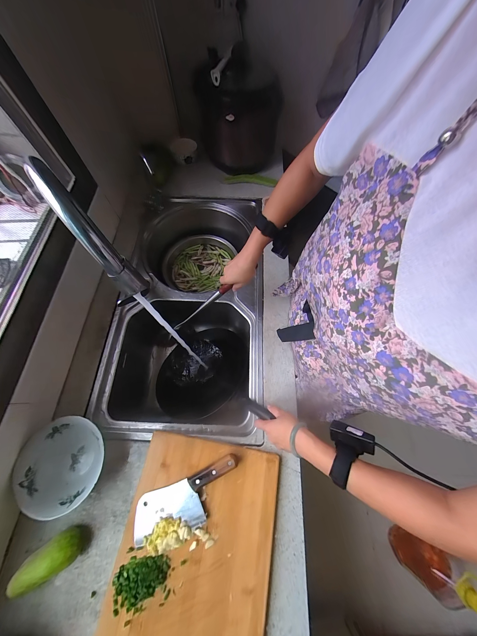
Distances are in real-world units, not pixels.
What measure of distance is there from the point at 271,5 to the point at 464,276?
28.62 inches

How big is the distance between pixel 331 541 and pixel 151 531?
3.921ft

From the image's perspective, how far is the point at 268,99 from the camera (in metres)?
0.63

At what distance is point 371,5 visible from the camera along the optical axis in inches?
23.74

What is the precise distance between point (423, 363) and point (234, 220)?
763 mm

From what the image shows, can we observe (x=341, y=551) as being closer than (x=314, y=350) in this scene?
No

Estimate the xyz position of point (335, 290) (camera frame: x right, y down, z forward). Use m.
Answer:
(0.106, -0.030, 0.226)

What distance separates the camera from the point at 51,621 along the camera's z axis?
14.65 inches

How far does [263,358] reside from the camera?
55.8 cm

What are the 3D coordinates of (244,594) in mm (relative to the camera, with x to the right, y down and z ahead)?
(10, 506, 379)

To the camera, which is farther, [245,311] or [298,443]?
[245,311]

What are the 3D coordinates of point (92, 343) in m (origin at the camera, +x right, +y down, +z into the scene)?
(-0.394, 0.069, 0.559)

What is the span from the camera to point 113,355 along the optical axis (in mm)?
571

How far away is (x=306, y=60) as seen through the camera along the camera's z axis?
24.40 inches

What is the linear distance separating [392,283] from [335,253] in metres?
0.07

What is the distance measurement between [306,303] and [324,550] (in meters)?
1.40

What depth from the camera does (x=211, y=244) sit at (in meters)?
0.89

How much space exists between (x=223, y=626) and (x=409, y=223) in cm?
66.4

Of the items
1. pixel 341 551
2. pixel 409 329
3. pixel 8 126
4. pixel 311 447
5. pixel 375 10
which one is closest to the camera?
pixel 409 329

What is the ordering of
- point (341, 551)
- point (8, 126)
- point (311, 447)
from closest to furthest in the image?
point (311, 447), point (8, 126), point (341, 551)

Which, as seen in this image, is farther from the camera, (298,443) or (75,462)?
(75,462)

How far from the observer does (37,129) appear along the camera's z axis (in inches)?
18.18

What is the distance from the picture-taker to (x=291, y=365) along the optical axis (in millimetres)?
545
